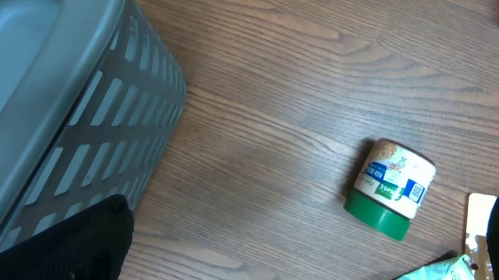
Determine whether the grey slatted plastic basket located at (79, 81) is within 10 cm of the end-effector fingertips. yes
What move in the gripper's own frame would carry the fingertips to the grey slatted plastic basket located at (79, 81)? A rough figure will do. left 7 cm, up 3 cm and forward 2 cm
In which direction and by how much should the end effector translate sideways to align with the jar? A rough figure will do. right 9 cm
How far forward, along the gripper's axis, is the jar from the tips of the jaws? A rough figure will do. 16 cm
